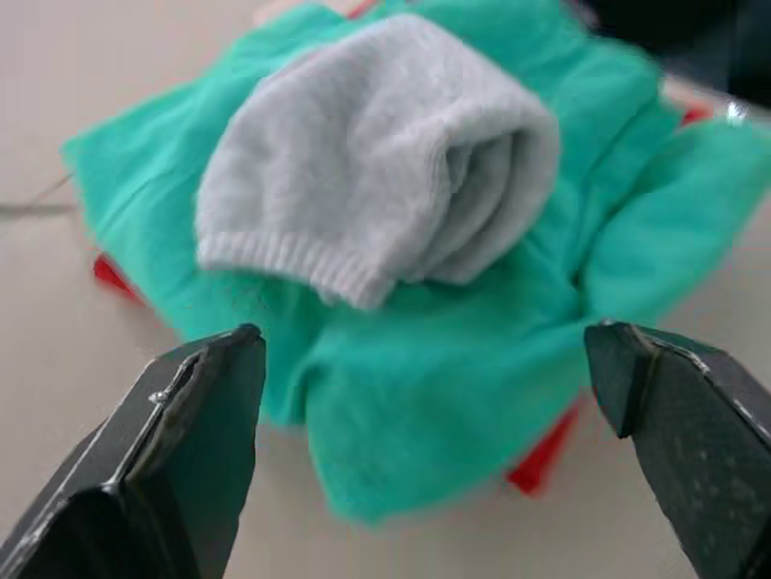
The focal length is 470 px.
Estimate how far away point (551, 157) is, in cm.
13.6
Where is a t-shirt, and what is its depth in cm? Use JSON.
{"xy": [410, 416], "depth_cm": 12.5}
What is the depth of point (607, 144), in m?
0.177
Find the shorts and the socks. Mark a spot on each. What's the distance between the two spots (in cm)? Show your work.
Shorts: pixel (410, 362), depth ≈ 12.7 cm
Socks: pixel (386, 180), depth ≈ 13.4 cm
Offset in the image plane ≈ 5.1 cm
Depth offset = 13.4 − 12.7 = 0.7 cm
Distance = √(offset in the image plane² + depth offset²) = √(5.1² + 0.7²) = 5.1 cm
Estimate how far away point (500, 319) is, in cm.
14.0
